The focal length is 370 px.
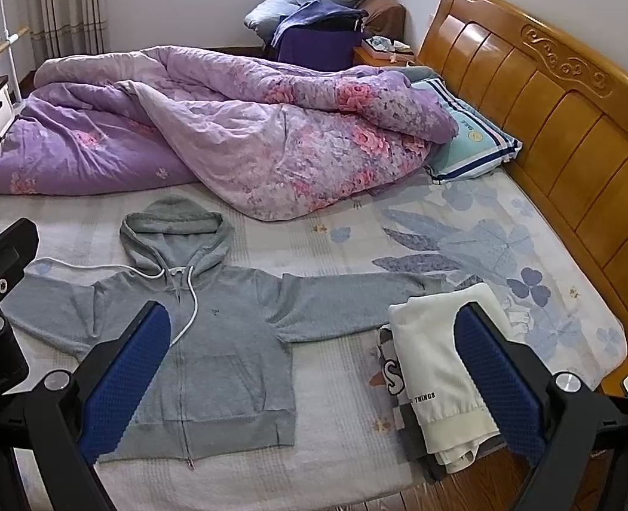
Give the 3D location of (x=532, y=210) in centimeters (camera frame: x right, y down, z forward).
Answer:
(77.2, -13.6, 113.2)

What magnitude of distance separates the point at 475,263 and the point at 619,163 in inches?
22.40

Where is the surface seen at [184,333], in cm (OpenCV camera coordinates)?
(-27.4, 17.2, 74.4)

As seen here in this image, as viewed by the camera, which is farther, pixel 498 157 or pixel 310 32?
pixel 310 32

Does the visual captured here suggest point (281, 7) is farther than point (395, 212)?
Yes

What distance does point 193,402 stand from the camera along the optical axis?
650 millimetres

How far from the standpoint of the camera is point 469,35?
1.35m

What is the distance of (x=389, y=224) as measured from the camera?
1041mm

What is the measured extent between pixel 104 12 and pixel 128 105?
2127mm

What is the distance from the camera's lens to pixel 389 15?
6.498ft

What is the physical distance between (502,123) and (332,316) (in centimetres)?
103.6

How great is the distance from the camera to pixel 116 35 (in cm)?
236.6

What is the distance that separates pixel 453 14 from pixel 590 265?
132.3cm

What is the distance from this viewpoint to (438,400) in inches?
23.58

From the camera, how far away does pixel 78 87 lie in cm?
107.8

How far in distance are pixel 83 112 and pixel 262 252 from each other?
2.793 feet

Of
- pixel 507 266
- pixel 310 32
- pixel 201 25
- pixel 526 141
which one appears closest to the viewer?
pixel 507 266

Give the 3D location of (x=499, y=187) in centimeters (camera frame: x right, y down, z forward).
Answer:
(67.3, -22.7, 119.8)

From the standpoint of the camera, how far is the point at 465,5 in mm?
1333

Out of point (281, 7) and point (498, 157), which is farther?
point (281, 7)

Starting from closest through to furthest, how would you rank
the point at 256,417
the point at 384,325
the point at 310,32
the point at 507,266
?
1. the point at 256,417
2. the point at 384,325
3. the point at 507,266
4. the point at 310,32

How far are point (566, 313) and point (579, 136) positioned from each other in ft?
1.87

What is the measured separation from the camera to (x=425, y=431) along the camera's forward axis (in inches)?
23.41
